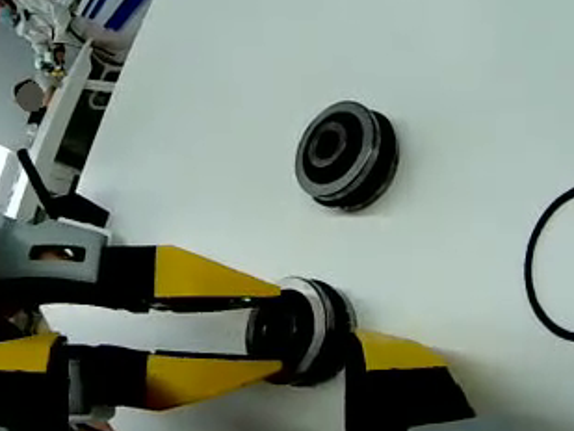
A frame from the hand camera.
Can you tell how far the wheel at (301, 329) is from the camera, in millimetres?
134 millimetres

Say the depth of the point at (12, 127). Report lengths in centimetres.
323.4 centimetres

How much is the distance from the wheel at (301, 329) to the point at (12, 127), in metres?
4.267 metres

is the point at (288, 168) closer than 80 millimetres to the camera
No

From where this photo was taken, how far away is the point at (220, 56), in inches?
12.5 inches

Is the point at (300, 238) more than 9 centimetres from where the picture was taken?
Yes

